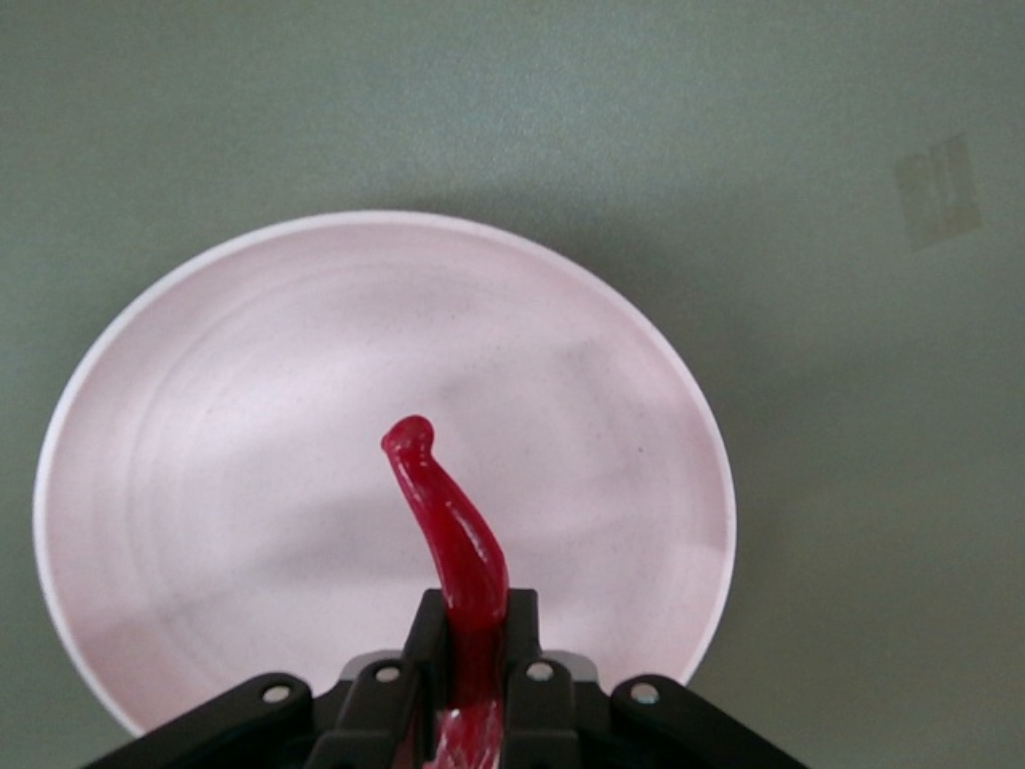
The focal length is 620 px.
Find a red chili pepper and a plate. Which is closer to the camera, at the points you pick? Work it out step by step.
Red chili pepper: pixel (460, 540), depth ≈ 14.2 cm
Plate: pixel (229, 537), depth ≈ 19.7 cm
Comparison: 14.2 < 19.7
Closer to the camera: red chili pepper
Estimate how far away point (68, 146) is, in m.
0.172
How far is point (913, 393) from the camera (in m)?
0.207
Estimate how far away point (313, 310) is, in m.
0.180
